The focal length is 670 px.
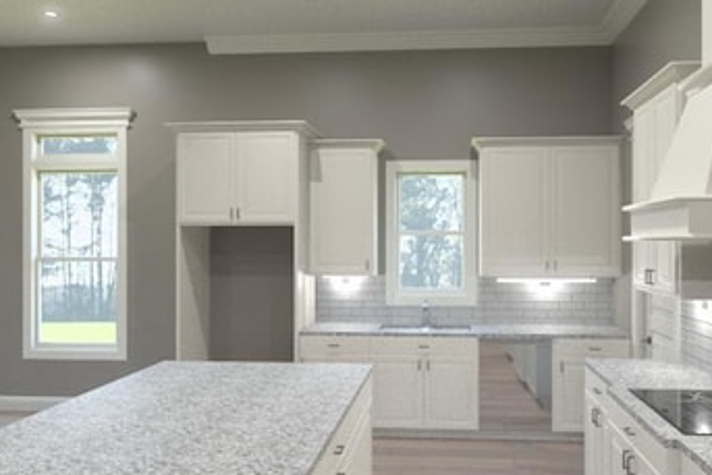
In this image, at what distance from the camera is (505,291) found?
567 centimetres

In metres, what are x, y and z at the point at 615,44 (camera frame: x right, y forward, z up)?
(2.16, 5.43, 1.60)

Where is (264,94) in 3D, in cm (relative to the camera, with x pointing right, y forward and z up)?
(-79, 601, 127)

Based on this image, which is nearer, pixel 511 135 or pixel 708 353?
pixel 708 353

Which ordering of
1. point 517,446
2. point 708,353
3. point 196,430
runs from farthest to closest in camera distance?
point 517,446 > point 708,353 > point 196,430

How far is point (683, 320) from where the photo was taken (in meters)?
3.66

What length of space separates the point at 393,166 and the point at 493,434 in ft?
7.85

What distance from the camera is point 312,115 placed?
234 inches

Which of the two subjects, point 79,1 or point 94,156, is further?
point 94,156

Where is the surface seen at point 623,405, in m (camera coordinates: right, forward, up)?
(1.16, 2.81, -0.73)

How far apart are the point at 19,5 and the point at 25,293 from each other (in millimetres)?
2533

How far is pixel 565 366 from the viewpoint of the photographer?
5029 millimetres

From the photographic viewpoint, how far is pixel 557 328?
5358 millimetres

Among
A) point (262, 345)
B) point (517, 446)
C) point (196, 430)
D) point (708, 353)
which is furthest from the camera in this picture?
point (262, 345)

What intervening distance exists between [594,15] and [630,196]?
1.47 m

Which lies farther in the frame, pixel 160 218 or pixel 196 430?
pixel 160 218

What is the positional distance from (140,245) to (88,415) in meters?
3.85

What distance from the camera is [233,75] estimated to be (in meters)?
6.06

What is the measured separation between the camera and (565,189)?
5.21m

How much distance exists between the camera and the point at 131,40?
6.12 metres

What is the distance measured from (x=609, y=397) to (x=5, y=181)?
222 inches

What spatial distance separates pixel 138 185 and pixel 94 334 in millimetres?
1418

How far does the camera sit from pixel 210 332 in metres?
5.96
